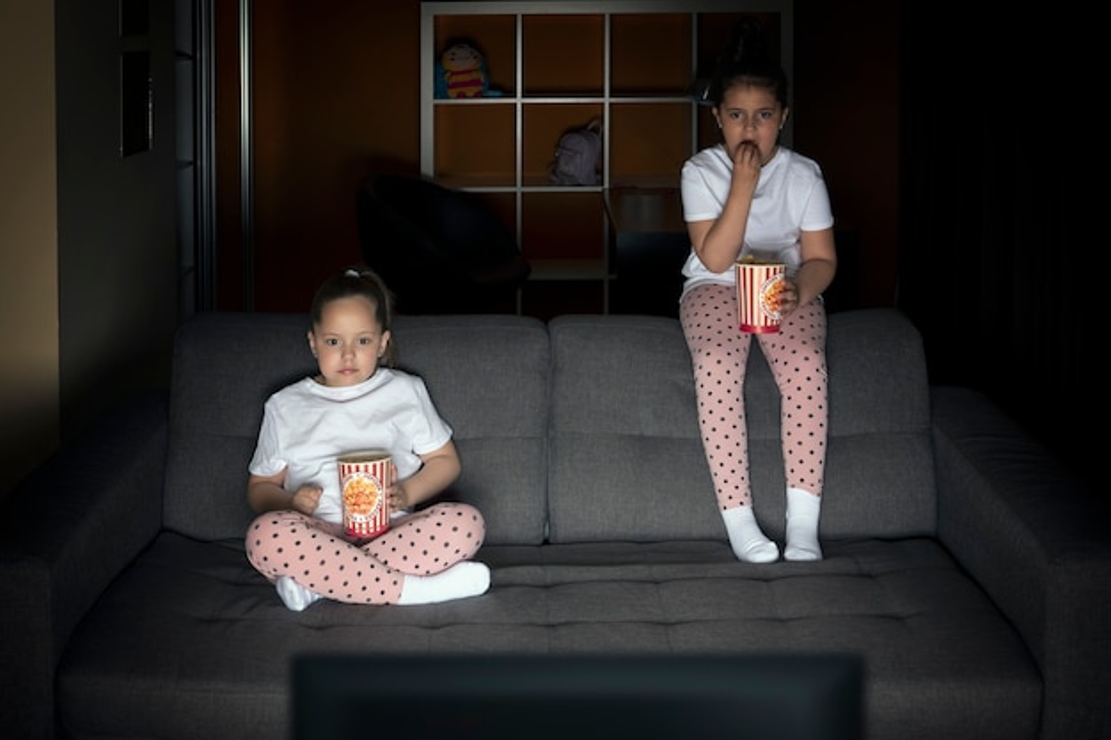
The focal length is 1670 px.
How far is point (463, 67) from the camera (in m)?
7.266
